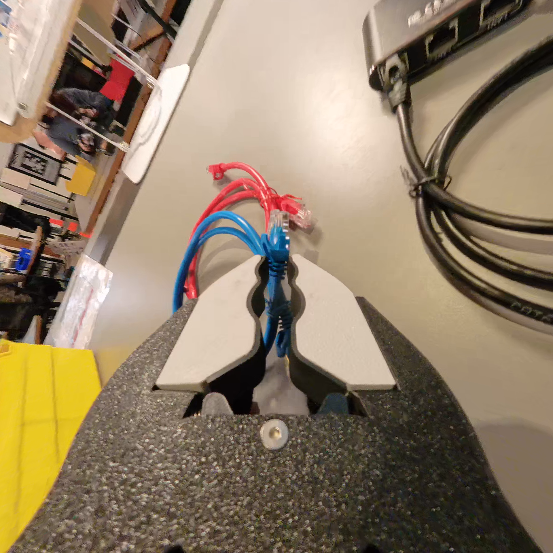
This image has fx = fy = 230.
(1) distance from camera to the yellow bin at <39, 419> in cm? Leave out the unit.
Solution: 24.7
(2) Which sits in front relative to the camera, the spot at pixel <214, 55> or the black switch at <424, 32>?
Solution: black switch at <424, 32>
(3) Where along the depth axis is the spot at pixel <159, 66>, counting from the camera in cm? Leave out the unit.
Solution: 126.5
